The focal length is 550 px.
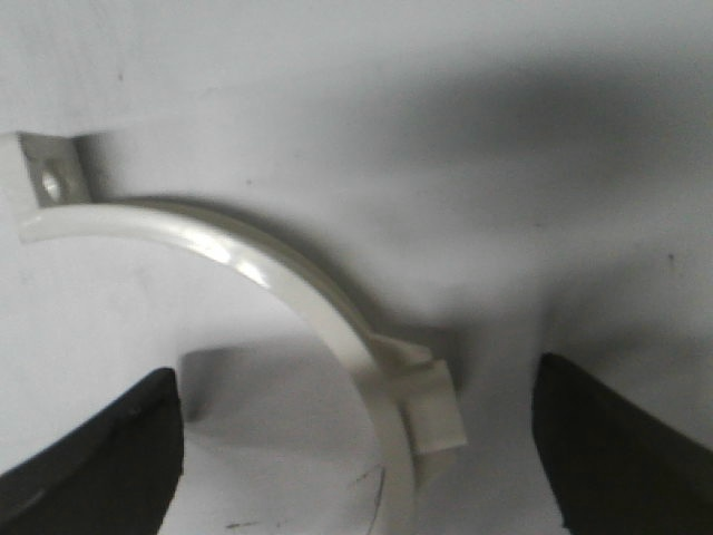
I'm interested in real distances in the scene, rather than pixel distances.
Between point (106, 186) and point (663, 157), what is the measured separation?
126 millimetres

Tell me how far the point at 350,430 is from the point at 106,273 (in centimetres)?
6.8

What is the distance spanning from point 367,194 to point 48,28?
0.079 meters

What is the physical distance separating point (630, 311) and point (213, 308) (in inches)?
3.80

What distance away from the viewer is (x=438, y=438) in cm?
11.5

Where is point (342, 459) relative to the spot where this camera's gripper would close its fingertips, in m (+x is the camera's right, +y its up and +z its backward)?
(-0.005, -0.017, -0.016)

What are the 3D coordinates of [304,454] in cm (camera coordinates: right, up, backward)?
(-1.2, -4.8, -13.2)

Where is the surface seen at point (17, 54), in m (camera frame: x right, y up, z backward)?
(-0.074, 0.044, -0.122)

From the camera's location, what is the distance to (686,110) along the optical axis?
122 millimetres

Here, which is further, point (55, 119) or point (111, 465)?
point (55, 119)

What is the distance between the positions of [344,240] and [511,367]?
1.95 inches

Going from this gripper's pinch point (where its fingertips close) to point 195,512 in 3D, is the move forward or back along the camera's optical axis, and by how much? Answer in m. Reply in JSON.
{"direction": "forward", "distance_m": 0.018}

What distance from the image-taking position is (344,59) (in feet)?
0.400

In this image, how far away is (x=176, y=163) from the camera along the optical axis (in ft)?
0.409

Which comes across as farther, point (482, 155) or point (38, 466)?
point (482, 155)

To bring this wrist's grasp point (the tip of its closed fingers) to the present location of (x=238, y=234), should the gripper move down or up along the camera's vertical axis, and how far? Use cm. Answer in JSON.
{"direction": "up", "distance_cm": 3.6}

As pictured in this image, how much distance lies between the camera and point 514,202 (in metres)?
0.125

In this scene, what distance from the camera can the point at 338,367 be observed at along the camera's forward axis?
13.0 cm

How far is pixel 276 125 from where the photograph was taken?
123 millimetres

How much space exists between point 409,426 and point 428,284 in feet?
0.105

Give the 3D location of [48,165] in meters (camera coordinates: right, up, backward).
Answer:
(-0.062, 0.018, -0.113)

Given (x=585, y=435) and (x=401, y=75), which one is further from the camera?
(x=401, y=75)

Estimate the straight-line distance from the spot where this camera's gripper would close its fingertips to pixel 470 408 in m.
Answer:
0.029

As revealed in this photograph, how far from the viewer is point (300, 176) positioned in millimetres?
125

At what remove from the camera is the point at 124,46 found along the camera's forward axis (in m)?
0.122
